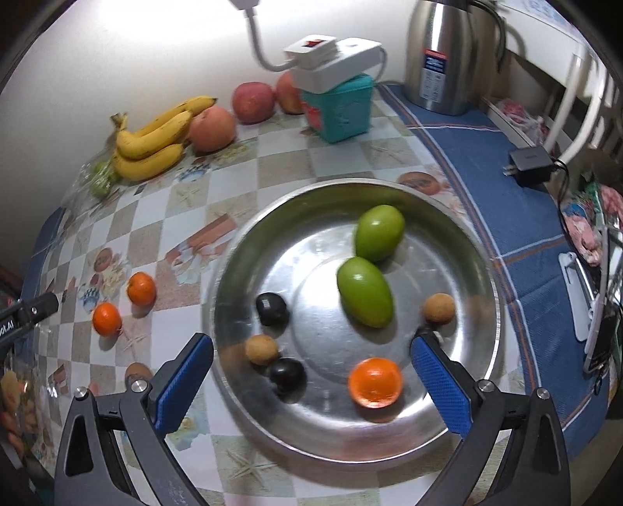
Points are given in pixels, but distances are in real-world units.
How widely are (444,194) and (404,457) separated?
25.2 centimetres

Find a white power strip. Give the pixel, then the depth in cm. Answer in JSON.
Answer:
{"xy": [331, 62], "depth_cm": 17.6}

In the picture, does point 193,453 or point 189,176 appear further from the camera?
point 189,176

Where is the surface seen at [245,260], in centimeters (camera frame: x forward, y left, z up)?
(20.0, 5.5, 0.6)

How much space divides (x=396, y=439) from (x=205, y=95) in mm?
500

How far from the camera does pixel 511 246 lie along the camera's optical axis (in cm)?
19.1

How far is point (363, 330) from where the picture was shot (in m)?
0.183

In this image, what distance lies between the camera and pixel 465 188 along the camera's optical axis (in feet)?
0.751

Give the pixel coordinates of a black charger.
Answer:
(530, 166)

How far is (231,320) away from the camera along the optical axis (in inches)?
7.18

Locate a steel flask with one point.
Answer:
(444, 51)

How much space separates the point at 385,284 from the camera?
0.165 m

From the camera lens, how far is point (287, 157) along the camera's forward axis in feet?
0.913

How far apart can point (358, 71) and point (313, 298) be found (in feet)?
0.833

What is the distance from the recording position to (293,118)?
0.326 metres

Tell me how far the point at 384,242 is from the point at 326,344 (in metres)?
0.093

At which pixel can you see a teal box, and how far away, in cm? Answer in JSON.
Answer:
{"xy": [341, 109], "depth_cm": 23.6}

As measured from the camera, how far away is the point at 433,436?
115 mm

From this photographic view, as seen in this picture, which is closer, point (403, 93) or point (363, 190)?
point (363, 190)

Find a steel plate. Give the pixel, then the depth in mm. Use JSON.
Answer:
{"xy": [481, 273], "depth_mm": 160}

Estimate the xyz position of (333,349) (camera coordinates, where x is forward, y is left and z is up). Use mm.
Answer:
(180, -19, -65)

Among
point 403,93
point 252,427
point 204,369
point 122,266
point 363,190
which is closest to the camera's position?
point 204,369
